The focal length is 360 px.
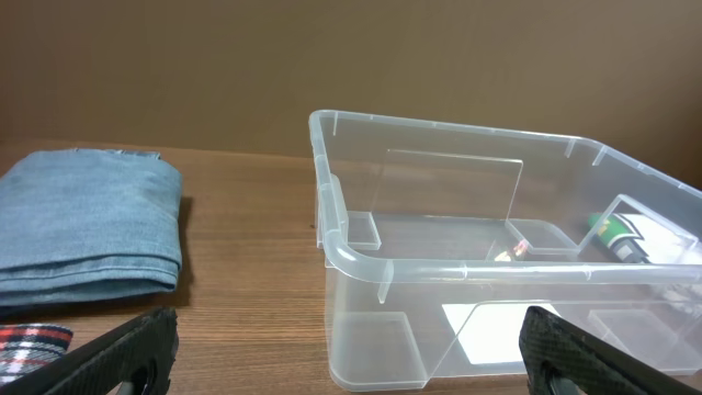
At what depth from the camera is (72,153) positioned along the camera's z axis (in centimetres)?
39.8

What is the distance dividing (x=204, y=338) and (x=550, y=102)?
24.83 inches

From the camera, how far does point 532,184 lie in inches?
19.17

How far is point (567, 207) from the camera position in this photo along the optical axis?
498 mm

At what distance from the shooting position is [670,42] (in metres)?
0.580

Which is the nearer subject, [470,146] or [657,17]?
[470,146]

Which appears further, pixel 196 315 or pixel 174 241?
pixel 174 241

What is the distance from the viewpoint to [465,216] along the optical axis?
50.4 centimetres

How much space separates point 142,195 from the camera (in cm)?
35.8

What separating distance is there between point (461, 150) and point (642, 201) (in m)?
0.203

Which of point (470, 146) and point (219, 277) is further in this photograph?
point (470, 146)

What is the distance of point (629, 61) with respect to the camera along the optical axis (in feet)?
1.937

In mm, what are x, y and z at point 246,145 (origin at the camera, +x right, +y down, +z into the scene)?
(-177, -88, 589)

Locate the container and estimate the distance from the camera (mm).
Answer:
(440, 269), 191 mm

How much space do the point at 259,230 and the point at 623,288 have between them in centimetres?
34.4

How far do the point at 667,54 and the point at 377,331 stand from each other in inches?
27.96

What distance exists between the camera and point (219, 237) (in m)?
0.400

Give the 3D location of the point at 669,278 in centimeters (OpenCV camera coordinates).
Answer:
(19.5, 4.9, 21.7)
